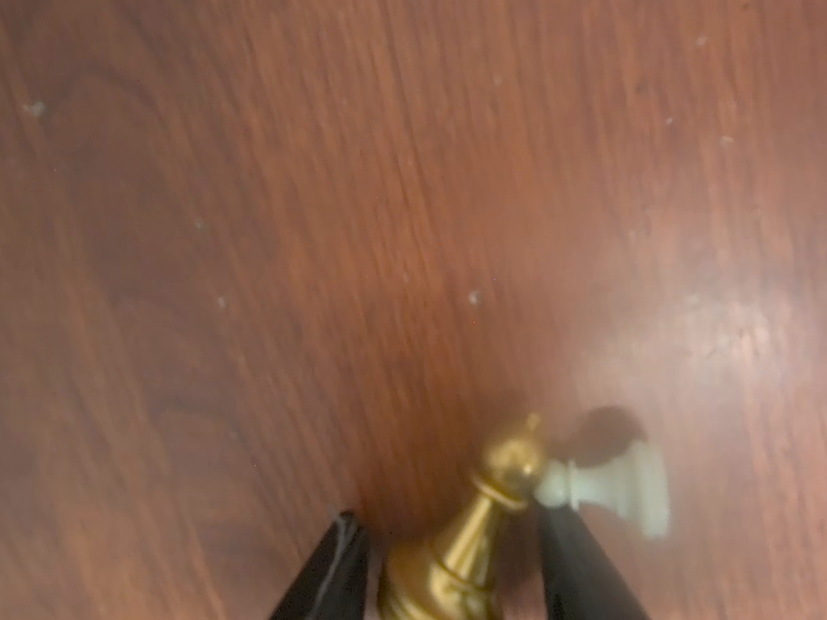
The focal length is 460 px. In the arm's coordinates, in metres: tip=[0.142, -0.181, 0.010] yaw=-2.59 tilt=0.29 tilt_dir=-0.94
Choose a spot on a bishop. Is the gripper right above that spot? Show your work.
Bishop: pixel (464, 564)
Where the gripper would land: (460, 515)
Offset right in the image ≈ 0.000 m
Offset up in the image ≈ -0.006 m
Image right, in the arm's axes = (cos(yaw), sin(yaw)) = (cos(-2.59), sin(-2.59)) = (-0.852, -0.524)
Image up, in the arm's axes = (-sin(yaw), cos(yaw)) = (0.524, -0.852)
Move = offset right * image right + offset up * image up = 0.000 * (-0.852, -0.524) + (-0.006) * (0.524, -0.852) = (-0.003, 0.005) m
Target = tip + move = (0.142, -0.181) + (-0.003, 0.005) = (0.139, -0.176) m
Distance to move = sqrt((-0.003)^2 + 0.005^2) = 0.006 m
Lined up (within 0.02 m)? 0.006 < 0.02, so yes
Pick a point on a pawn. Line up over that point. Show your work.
Pawn: pixel (606, 490)
Where the gripper would land: (460, 515)
Offset right in the image ≈ 0.031 m
Offset up in the image ≈ 0.001 m
Image right, in the arm's axes = (cos(yaw), sin(yaw)) = (cos(-2.59), sin(-2.59)) = (-0.852, -0.524)
Image up, in the arm's axes = (-sin(yaw), cos(yaw)) = (0.524, -0.852)
Move = offset right * image right + offset up * image up = 0.031 * (-0.852, -0.524) + 0.001 * (0.524, -0.852) = (-0.026, -0.017) m
Target = tip + move = (0.142, -0.181) + (-0.026, -0.017) = (0.116, -0.198) m
Distance to move = sqrt((-0.026)^2 + (-0.017)^2) = 0.031 m
Lined up before the move (within 0.02 m)? 0.031 >= 0.02, so no
